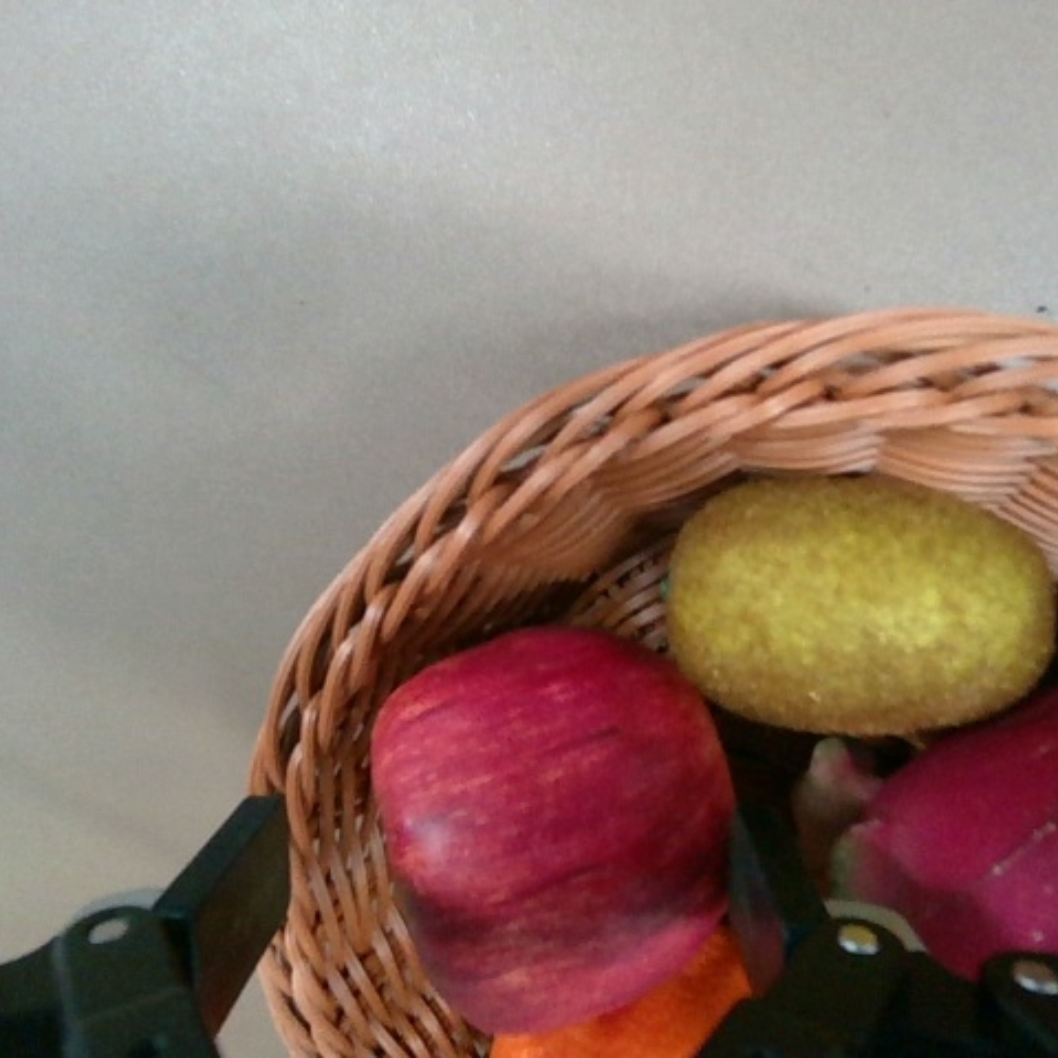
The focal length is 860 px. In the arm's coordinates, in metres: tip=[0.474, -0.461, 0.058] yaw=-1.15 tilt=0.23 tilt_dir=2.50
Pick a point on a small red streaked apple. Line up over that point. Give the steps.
Small red streaked apple: pixel (552, 821)
Spot straight below the gripper: (508, 861)
Error right in the picture ≈ 0.014 m
Error up in the picture ≈ 0.022 m
Picture right, in the arm's axes = (cos(yaw), sin(yaw)) = (cos(-1.15), sin(-1.15)) = (0.408, -0.913)
Picture up, in the arm's axes = (-sin(yaw), cos(yaw)) = (0.913, 0.408)
Move = error right × picture right + error up × picture up = 0.014 × (0.408, -0.913) + 0.022 × (0.913, 0.408) = (0.026, -0.004) m
Target = tip + move = (0.474, -0.461) + (0.026, -0.004) = (0.500, -0.465) m
Length of the move = √(0.026² + (-0.004)²) = 0.026 m
Lined up before the move (within 0.02 m)? 0.026 ≥ 0.02, so no
